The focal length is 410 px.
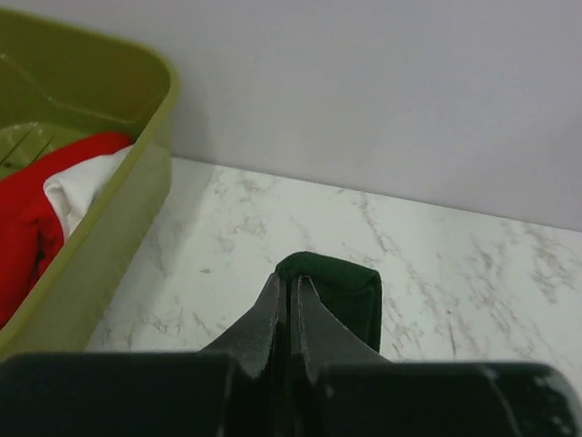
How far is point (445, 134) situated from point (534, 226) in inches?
9.14

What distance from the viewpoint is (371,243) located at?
1.754ft

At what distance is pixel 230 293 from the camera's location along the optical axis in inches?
18.06

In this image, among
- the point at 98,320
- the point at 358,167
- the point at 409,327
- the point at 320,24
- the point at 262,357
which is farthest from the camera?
the point at 358,167

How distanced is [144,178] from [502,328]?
0.44 metres

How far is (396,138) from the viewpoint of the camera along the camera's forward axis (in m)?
0.52

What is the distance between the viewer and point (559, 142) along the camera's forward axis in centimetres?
49.4

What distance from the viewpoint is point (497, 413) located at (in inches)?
1.21

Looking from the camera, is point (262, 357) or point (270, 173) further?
point (270, 173)

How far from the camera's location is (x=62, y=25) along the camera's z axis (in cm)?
43.2

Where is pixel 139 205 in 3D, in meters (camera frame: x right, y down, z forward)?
(-0.148, -0.013, 0.398)

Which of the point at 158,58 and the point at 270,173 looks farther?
the point at 270,173

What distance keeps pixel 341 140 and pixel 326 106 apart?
0.184ft

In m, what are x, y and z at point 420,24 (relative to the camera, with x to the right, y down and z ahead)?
(0.129, -0.193, 0.406)

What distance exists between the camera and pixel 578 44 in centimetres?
40.3

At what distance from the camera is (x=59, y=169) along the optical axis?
0.42 m

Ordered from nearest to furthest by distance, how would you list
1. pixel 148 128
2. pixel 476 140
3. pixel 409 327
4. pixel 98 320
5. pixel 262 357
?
1. pixel 262 357
2. pixel 148 128
3. pixel 98 320
4. pixel 409 327
5. pixel 476 140

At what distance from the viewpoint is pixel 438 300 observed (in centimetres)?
49.5

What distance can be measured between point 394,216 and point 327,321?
49.3 centimetres

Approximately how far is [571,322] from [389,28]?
0.42 m

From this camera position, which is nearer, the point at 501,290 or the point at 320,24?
the point at 320,24

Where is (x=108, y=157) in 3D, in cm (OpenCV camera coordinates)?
(-15.5, -5.2, 34.7)

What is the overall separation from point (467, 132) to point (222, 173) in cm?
32.3
